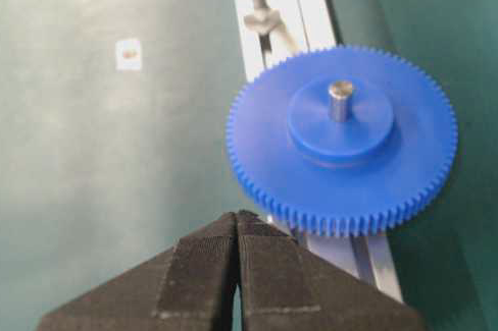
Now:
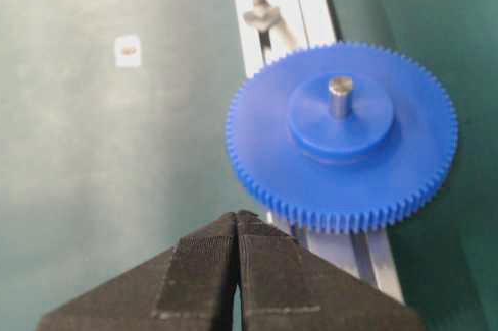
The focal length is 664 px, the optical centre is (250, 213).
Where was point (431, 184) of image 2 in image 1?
[431, 188]
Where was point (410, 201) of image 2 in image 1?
[410, 204]
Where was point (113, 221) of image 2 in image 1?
[114, 224]
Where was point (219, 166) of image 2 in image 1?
[220, 169]
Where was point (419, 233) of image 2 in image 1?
[420, 236]
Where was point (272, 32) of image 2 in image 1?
[273, 35]
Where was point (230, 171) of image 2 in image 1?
[230, 174]
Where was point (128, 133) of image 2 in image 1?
[128, 136]
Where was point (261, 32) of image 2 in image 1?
[262, 35]
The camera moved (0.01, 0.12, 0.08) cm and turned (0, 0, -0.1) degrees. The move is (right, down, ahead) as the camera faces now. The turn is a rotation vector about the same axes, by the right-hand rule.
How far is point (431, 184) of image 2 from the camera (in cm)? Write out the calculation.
Match in image 1: (431, 188)
Lens distortion: small
Without the rotation = (431, 188) rotated by (0, 0, 0.1) degrees = (431, 188)
Parallax in y = 188 − 184 = 4 px, too small to triangulate
Depth by eye ≈ 31.9 cm
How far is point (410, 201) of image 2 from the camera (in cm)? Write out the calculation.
Match in image 1: (410, 204)
Lens distortion: small
Without the rotation = (410, 204) rotated by (0, 0, 0.1) degrees = (410, 204)
Parallax in y = 204 − 201 = 3 px, too small to triangulate
Depth by eye ≈ 31.5 cm
